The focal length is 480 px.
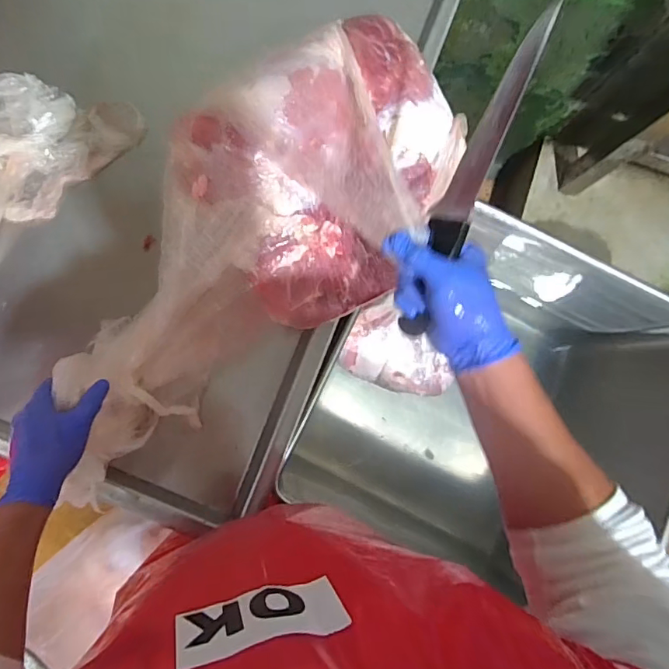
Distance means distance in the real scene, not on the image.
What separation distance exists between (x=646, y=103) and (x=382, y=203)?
1.135 metres

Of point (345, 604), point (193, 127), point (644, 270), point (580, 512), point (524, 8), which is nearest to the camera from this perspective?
point (345, 604)

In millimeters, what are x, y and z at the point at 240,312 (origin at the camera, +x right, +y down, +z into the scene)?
(-131, -32, 645)

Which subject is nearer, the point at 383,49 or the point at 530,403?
the point at 530,403

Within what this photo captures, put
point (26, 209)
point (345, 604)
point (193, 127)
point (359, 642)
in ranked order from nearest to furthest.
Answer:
point (359, 642) < point (345, 604) < point (193, 127) < point (26, 209)

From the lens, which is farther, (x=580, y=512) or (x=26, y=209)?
(x=26, y=209)

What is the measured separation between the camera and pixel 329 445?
127.0 centimetres

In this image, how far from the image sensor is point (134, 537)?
125.2 cm

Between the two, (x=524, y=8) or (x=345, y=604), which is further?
(x=524, y=8)

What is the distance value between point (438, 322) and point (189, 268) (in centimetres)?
29.0

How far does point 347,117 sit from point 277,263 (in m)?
0.185

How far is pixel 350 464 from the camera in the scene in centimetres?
126.1

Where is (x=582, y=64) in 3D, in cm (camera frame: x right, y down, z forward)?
(58.2, -65.0, 117.7)

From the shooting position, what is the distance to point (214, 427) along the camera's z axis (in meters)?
0.701

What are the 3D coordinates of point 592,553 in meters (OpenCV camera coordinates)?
(0.195, 0.166, 0.411)

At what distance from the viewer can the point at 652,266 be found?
1.443 meters

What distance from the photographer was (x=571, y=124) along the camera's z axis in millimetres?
1370

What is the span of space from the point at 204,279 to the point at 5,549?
33.3 centimetres

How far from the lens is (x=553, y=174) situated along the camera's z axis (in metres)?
1.440

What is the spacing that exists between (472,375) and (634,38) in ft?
3.530

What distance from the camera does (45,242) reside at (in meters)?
0.695

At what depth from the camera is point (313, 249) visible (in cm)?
59.4

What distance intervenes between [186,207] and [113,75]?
0.399 m
